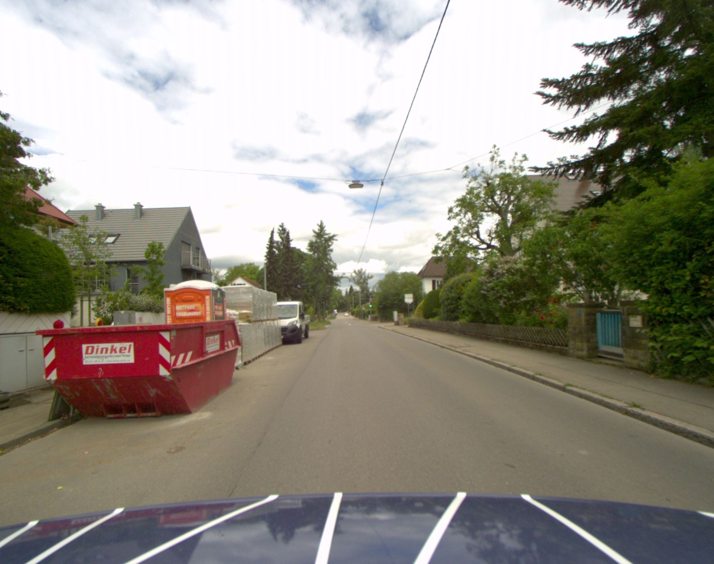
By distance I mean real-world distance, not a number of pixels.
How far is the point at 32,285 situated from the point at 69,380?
3.39 m

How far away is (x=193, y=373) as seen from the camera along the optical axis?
534cm

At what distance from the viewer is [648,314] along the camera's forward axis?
700 centimetres

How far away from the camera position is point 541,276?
12.1 metres

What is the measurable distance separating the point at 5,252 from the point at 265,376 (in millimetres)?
5715

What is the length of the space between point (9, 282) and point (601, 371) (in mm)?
11989

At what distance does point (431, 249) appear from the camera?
2501 centimetres

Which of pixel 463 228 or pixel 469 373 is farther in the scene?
pixel 463 228

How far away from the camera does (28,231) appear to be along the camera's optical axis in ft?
22.8

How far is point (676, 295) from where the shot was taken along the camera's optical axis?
6.45 metres

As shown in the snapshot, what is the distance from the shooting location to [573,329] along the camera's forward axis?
373 inches

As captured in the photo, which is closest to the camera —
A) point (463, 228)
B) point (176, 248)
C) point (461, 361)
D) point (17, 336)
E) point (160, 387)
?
point (160, 387)

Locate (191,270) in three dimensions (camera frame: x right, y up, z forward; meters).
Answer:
(-14.92, 0.94, 32.20)

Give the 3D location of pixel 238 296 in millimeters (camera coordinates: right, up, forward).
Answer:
(-3900, -481, 11755)

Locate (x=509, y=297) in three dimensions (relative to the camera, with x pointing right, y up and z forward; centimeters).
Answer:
(556, -58, 1370)

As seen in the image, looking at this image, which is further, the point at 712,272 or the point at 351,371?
the point at 351,371

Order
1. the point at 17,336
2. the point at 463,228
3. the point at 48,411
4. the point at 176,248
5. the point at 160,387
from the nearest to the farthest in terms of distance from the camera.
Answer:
the point at 160,387, the point at 48,411, the point at 17,336, the point at 463,228, the point at 176,248

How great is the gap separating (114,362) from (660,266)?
8.80 meters

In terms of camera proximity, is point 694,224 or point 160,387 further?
point 694,224

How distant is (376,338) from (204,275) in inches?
890

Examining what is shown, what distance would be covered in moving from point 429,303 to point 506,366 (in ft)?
61.1

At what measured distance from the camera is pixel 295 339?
1720 centimetres

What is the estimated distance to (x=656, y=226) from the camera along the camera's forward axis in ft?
21.7
